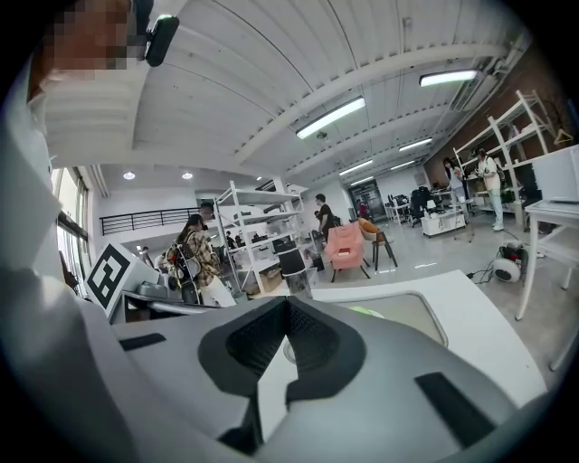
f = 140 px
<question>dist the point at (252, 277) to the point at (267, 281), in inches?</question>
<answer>10 inches</answer>
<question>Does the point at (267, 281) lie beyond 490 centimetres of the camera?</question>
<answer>Nope</answer>
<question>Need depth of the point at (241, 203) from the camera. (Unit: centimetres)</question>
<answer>256 centimetres</answer>
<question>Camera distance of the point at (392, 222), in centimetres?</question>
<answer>468 centimetres</answer>
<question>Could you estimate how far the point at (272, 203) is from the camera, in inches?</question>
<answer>130 inches</answer>
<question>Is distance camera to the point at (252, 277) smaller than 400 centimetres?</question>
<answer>Yep</answer>
